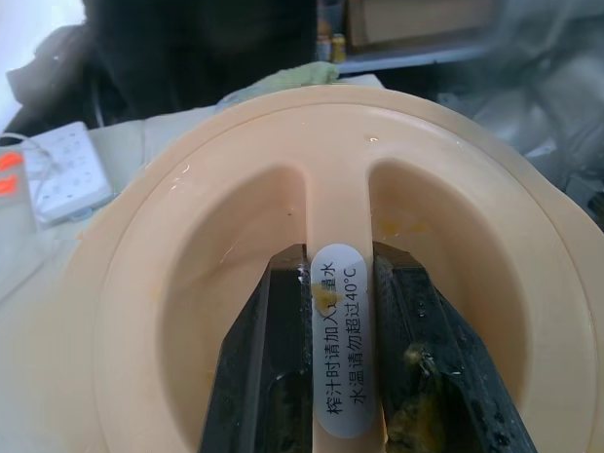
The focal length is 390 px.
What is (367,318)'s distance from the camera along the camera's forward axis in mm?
77

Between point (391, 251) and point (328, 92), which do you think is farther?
point (328, 92)

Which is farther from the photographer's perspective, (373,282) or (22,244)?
(22,244)

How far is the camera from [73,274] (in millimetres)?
101

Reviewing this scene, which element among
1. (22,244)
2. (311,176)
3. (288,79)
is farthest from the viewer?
(288,79)

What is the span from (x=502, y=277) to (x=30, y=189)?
1.874 ft

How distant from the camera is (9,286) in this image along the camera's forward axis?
15.98 inches

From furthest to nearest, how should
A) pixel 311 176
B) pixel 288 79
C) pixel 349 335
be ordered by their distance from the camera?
1. pixel 288 79
2. pixel 311 176
3. pixel 349 335

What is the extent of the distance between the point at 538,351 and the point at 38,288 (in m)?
0.460

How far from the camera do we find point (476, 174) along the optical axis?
4.17 inches

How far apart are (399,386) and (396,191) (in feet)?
0.211

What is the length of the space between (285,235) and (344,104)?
43mm

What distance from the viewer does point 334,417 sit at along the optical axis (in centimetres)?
7.2

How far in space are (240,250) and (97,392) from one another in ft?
0.160

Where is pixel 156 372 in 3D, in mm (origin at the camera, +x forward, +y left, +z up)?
(86, 33, -33)

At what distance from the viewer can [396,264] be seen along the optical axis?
7.8 cm

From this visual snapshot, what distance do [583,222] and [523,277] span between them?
0.024 m

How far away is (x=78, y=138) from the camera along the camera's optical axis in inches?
21.34

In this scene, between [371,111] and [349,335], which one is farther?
[371,111]

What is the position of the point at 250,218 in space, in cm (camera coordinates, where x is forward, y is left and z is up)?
(10.9, 1.4, 0.2)

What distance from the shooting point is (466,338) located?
6.3cm

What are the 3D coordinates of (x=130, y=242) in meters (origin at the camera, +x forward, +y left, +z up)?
(0.098, 0.044, -0.004)

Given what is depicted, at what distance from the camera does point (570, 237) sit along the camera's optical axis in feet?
0.318
